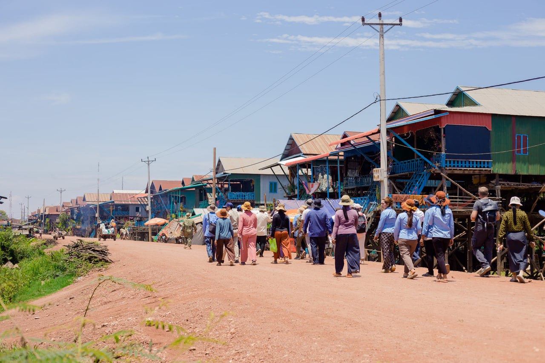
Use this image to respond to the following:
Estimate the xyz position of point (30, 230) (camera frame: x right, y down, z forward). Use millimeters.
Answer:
(-22546, 4521, 52969)

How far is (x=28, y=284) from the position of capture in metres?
22.2

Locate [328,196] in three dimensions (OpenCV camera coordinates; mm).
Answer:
(3431, 913, 34844)

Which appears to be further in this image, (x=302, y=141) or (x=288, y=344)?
(x=302, y=141)

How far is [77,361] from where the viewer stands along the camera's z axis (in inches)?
158

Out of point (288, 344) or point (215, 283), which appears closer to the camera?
point (288, 344)

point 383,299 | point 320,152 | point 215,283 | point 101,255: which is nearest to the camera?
point 383,299

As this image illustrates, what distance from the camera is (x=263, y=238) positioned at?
19.5m

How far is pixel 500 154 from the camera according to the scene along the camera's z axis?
88.6 ft

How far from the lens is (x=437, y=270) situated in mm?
16375

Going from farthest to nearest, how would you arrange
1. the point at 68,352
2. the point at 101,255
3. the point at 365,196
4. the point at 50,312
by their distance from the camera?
the point at 365,196 → the point at 101,255 → the point at 50,312 → the point at 68,352

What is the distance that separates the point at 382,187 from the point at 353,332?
16.0 meters

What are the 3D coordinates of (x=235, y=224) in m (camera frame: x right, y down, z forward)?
(-1.21, 1.41, 18.67)

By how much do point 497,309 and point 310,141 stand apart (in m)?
35.1

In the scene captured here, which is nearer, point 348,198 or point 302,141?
point 348,198

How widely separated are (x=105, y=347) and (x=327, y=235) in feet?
40.0

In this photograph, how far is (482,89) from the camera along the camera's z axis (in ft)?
100

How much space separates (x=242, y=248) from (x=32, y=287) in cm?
994

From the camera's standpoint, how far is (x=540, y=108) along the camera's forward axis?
2925 centimetres

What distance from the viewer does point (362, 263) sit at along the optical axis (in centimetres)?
1778

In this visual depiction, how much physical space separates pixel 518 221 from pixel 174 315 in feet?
23.1

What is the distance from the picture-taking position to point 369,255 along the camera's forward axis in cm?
2394

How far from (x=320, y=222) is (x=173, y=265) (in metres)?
4.91
